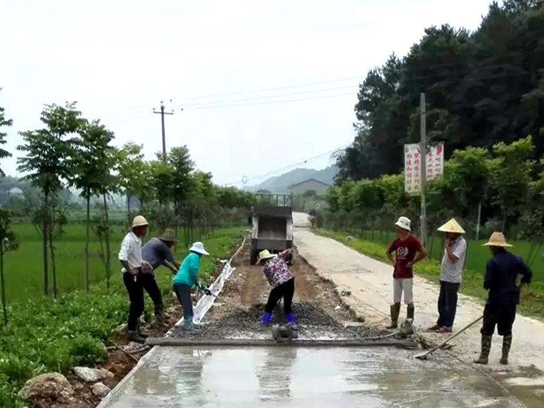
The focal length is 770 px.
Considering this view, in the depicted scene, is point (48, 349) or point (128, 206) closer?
point (48, 349)

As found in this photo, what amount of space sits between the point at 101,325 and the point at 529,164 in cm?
1635

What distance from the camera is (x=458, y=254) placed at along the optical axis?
11.4 meters

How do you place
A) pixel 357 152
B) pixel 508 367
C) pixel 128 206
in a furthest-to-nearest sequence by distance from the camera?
pixel 357 152 > pixel 128 206 > pixel 508 367

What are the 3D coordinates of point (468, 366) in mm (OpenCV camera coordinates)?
(2328, 1923, 9095)

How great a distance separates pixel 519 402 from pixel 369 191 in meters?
39.6

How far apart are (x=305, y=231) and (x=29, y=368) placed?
5602 cm

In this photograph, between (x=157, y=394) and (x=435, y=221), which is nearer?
(x=157, y=394)

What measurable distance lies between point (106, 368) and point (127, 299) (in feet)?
16.0

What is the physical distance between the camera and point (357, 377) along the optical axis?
8.44m

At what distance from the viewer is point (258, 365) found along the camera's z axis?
9.05m

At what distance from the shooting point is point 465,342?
10837mm

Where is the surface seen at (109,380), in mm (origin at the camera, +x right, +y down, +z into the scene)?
(-1788, 1936, 8437)

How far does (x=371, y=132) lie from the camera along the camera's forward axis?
6832 centimetres

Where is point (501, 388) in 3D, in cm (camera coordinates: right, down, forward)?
(236, 190, 790)

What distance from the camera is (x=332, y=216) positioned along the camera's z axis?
6844 centimetres

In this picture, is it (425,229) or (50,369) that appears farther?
(425,229)

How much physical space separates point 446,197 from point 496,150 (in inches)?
216

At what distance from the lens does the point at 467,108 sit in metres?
51.3

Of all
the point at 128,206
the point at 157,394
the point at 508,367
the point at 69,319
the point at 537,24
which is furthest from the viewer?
the point at 537,24

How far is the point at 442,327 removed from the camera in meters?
11.7

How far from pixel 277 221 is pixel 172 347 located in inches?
750

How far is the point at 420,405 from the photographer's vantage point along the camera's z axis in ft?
23.6
